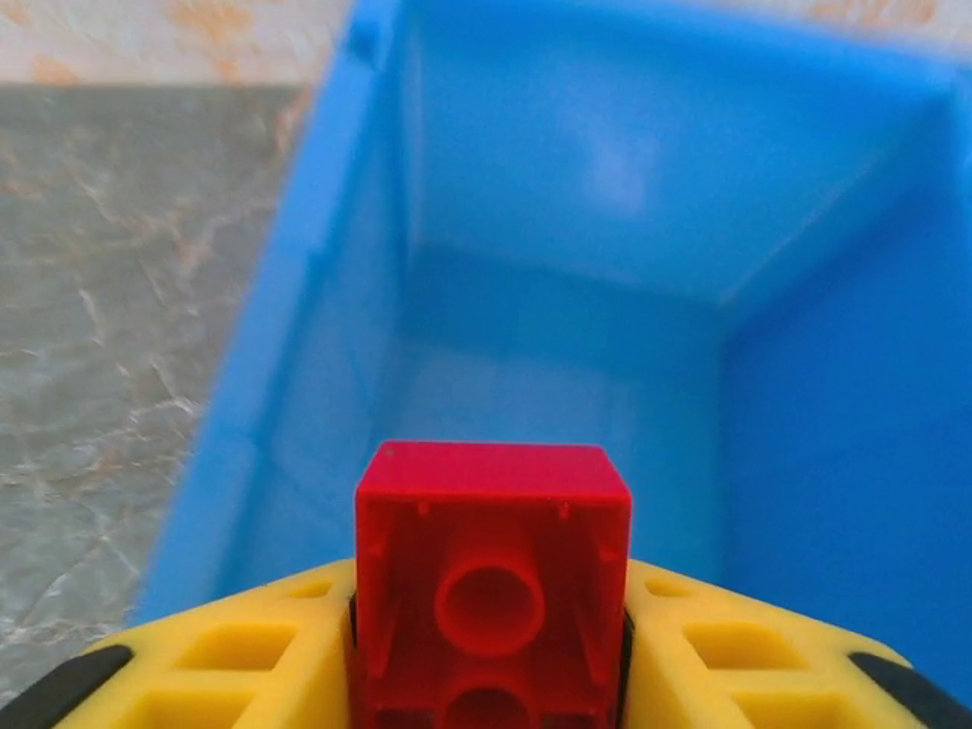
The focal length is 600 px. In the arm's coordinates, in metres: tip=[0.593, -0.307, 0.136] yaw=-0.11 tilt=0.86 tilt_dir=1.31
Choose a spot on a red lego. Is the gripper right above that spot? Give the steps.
Red lego: pixel (494, 545)
Spot straight below the gripper: (486, 586)
Error right in the image ≈ -0.003 m
Error up in the image ≈ 0.004 m
Image right, in the arm's axes = (cos(yaw), sin(yaw)) = (cos(-0.11), sin(-0.11)) = (0.994, -0.110)
Image up, in the arm's axes = (-sin(yaw), cos(yaw)) = (0.110, 0.994)
Move = error right × image right + error up × image up = -0.003 × (0.994, -0.110) + 0.004 × (0.110, 0.994) = (-0.003, 0.004) m
New position = tip + move = (0.593, -0.307) + (-0.003, 0.004) = (0.590, -0.303) m
Distance to move = √((-0.003)² + 0.004²) = 0.005 m
Lined up (within 0.02 m)? 0.005 < 0.02, so yes
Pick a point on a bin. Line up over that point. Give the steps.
Bin: pixel (662, 234)
Spot straight below the gripper: (486, 586)
Error right in the image ≈ 0.072 m
Error up in the image ≈ 0.116 m
Image right, in the arm's axes = (cos(yaw), sin(yaw)) = (cos(-0.11), sin(-0.11)) = (0.994, -0.110)
Image up, in the arm's axes = (-sin(yaw), cos(yaw)) = (0.110, 0.994)
Move = error right × image right + error up × image up = 0.072 × (0.994, -0.110) + 0.116 × (0.110, 0.994) = (0.084, 0.107) m
New position = tip + move = (0.593, -0.307) + (0.084, 0.107) = (0.677, -0.200) m
Distance to move = √(0.084² + 0.107²) = 0.136 m
Lined up before the move (within 0.02 m)? 0.136 ≥ 0.02, so no
